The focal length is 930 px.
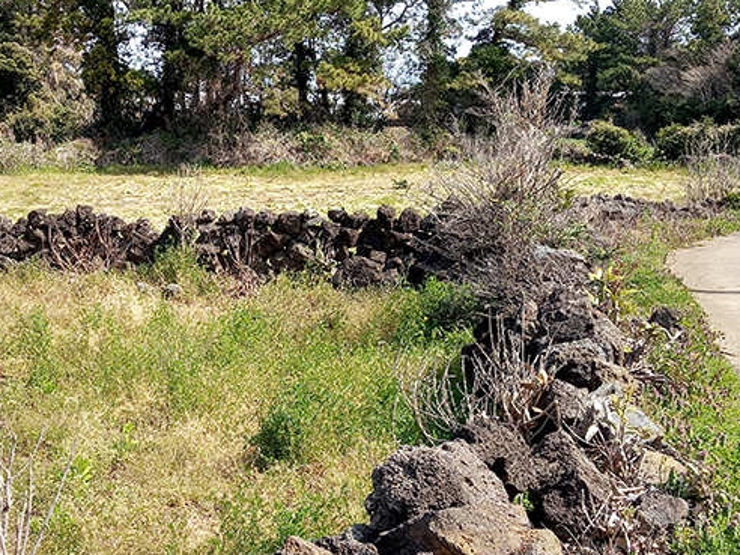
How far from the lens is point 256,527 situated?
5017mm

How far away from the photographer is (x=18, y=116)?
96.5 ft

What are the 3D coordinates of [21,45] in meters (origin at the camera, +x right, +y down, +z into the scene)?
(-12.05, -8.03, 31.32)

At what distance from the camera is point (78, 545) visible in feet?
15.8

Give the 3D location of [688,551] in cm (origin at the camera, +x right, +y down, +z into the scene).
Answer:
(156, 136, 474)

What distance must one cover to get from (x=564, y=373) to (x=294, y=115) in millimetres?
25824

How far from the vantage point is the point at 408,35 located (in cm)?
3318

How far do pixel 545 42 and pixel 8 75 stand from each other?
1989 cm

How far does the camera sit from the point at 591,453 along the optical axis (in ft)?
17.2

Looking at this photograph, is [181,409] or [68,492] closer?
[68,492]

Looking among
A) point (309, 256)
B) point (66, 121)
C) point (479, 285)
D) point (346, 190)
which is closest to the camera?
point (479, 285)

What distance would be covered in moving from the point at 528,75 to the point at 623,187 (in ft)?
35.2

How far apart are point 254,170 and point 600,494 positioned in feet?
76.7

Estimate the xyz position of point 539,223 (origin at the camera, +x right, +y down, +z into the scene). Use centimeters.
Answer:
(173, -56, 988)

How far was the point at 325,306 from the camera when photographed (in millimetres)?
9905

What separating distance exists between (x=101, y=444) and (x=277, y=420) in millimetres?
1201

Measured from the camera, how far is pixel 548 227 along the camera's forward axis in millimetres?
10042

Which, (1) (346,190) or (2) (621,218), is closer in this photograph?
(2) (621,218)

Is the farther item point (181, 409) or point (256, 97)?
point (256, 97)

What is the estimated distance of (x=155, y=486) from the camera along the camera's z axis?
566 centimetres

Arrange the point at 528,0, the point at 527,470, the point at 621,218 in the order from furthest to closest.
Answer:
the point at 528,0
the point at 621,218
the point at 527,470

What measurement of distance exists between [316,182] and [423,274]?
46.6 feet

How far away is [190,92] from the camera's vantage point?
30458mm
